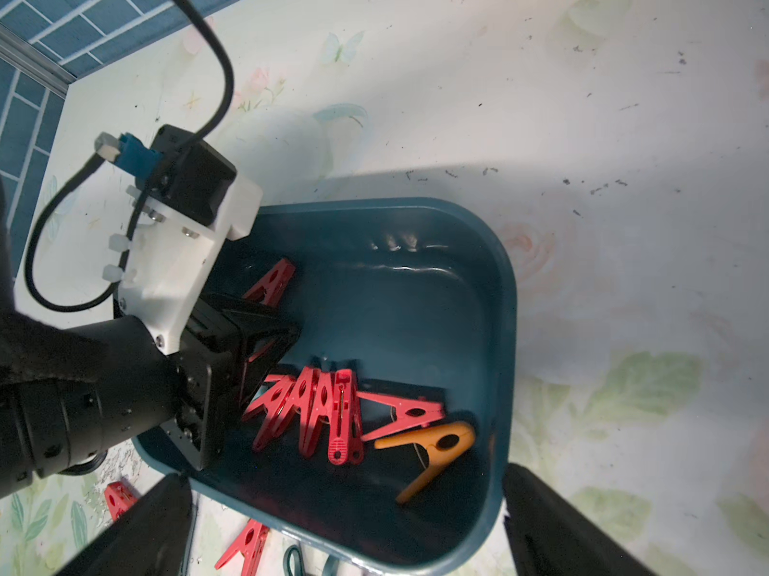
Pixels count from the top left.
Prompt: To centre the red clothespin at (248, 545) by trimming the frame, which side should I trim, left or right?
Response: Right.

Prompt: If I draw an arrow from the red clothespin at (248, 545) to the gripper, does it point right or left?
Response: Right.

